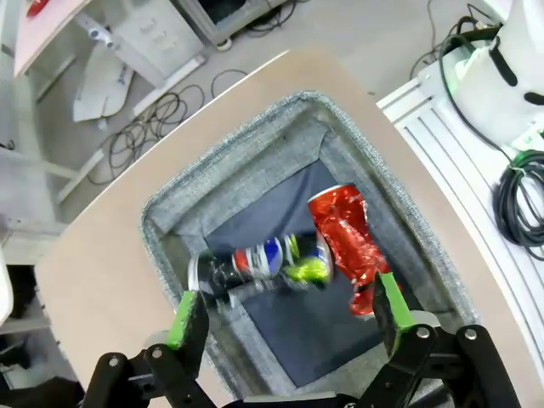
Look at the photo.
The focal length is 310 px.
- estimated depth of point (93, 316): 39 cm.
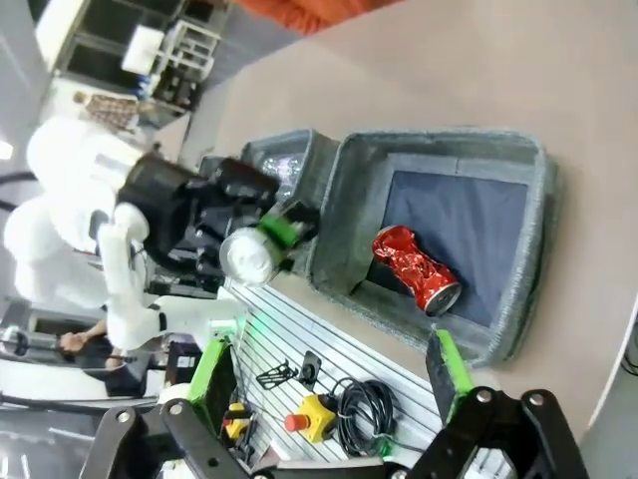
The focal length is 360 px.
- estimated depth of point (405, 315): 44 cm.
